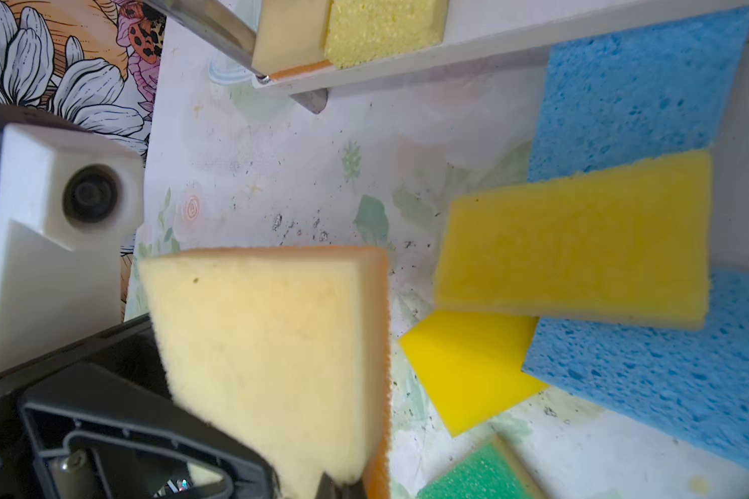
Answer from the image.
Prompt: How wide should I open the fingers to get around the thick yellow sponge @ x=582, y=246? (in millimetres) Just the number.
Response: 68

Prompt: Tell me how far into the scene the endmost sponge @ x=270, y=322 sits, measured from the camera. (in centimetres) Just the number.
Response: 8

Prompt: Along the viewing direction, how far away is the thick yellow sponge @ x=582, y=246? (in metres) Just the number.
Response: 0.16

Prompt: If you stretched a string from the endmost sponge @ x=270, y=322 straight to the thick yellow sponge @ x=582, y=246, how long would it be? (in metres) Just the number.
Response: 0.16

